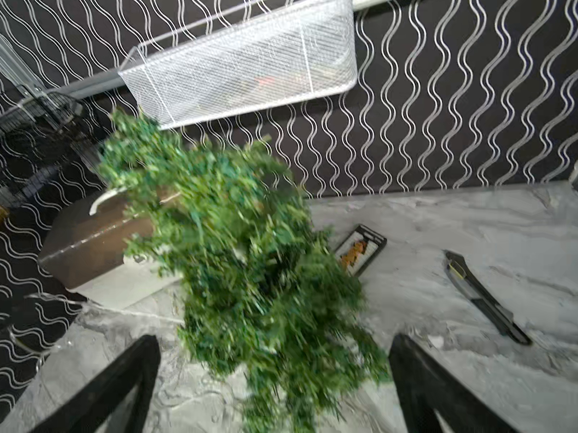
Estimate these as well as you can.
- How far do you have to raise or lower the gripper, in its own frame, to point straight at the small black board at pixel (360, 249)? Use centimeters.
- It's 20.3 centimeters down in the gripper's frame.
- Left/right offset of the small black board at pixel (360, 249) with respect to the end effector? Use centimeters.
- My estimate is 16.7 centimeters to the right.
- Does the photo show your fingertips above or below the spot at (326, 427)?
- In the photo, the fingertips are above the spot at (326, 427).
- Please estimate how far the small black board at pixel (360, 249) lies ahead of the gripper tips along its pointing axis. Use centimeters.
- Around 36.1 centimeters forward.
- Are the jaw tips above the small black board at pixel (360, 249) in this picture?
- No.
